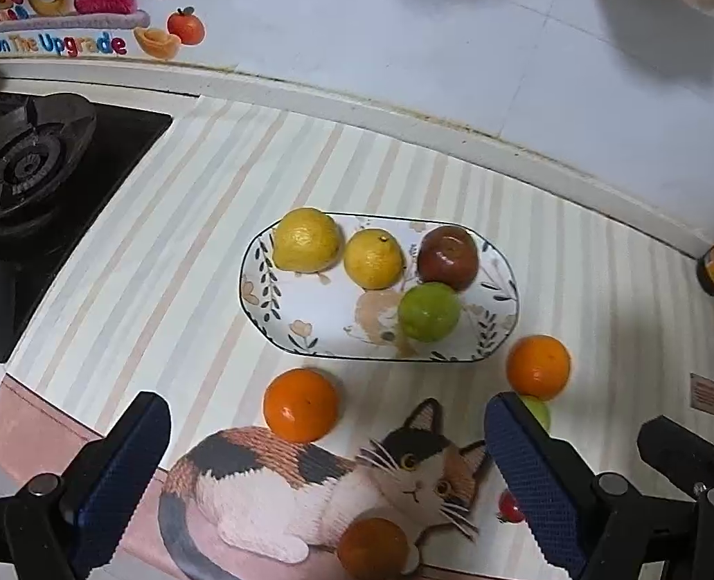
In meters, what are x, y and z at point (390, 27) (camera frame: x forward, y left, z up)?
(0.421, -0.043, 0.300)

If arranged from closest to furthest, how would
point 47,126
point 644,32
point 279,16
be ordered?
point 644,32 < point 279,16 < point 47,126

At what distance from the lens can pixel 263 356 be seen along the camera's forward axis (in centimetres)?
39.1

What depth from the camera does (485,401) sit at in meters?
0.393

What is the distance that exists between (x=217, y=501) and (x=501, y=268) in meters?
0.361

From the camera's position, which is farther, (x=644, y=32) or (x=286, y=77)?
(x=286, y=77)

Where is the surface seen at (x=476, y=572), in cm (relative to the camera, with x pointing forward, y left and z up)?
(31.2, -11.2, -25.5)

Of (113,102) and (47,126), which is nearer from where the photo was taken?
(47,126)

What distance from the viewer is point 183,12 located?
44.9 cm

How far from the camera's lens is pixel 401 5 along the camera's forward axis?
39.1cm

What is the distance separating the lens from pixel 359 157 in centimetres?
52.8

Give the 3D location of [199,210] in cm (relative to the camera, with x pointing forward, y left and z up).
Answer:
(46.1, 18.2, 9.1)

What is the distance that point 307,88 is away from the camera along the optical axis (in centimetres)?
52.5

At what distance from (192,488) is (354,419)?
159 millimetres

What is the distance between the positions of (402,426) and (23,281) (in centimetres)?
45.0

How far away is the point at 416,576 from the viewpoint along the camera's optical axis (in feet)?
1.008

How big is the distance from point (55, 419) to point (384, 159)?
0.490 m

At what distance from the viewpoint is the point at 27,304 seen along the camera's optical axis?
37.3 centimetres

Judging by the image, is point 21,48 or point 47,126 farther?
point 21,48

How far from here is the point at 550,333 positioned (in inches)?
17.21

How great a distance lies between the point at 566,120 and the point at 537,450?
0.493 metres

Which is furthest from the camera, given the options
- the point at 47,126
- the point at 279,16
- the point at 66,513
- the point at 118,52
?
the point at 118,52

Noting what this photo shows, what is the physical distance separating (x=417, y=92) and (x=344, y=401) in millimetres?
378
